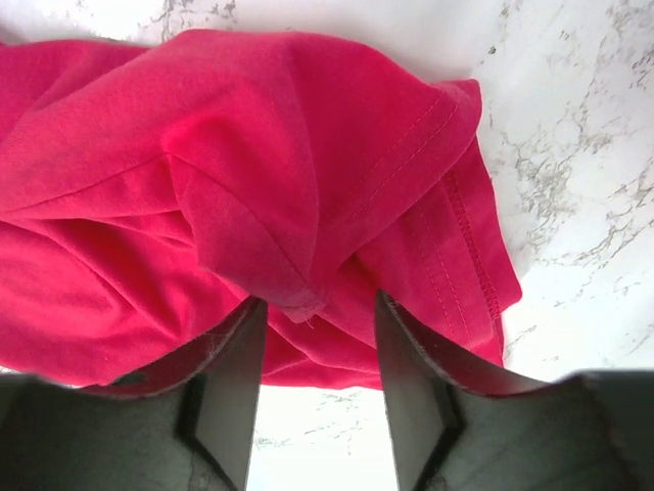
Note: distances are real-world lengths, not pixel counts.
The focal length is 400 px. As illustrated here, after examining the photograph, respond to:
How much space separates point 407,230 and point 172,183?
91 mm

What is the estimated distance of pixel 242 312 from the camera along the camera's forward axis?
12.1 cm

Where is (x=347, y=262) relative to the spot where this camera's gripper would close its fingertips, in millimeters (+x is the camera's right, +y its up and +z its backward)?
(11, 14, -15)

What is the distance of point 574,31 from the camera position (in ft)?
0.469

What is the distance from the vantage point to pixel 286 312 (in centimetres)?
15.1

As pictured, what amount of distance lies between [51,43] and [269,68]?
7.7 centimetres

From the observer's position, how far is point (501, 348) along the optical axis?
0.216 meters

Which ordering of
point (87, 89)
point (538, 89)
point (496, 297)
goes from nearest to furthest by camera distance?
point (87, 89), point (538, 89), point (496, 297)

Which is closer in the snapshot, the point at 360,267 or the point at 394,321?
the point at 394,321

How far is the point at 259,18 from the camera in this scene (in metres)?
0.136

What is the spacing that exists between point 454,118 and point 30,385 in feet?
0.427

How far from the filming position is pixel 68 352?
0.648 ft

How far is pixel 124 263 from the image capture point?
0.172 m

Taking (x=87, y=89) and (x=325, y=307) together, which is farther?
(x=325, y=307)

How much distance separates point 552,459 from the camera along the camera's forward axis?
0.040 m

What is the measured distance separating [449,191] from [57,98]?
139 millimetres

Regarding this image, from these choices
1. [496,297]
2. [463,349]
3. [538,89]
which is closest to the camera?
[463,349]

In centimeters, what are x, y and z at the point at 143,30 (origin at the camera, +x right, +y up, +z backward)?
(-6.3, 7.5, -13.6)

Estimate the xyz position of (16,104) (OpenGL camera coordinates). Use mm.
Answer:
(-98, 45, -126)

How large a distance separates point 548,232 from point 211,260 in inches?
6.06

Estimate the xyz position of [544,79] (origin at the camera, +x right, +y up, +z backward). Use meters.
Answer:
(0.084, 0.064, -0.151)

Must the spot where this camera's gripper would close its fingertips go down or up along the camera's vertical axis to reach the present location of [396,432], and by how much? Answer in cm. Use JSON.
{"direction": "down", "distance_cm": 2.9}

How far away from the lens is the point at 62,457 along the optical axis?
0.131 feet

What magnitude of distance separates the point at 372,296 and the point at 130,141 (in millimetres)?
106

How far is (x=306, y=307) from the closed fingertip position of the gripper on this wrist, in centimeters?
0.6

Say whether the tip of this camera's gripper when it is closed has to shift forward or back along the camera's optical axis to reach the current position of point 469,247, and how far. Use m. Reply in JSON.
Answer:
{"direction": "forward", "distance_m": 0.019}

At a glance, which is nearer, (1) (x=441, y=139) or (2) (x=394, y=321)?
(2) (x=394, y=321)
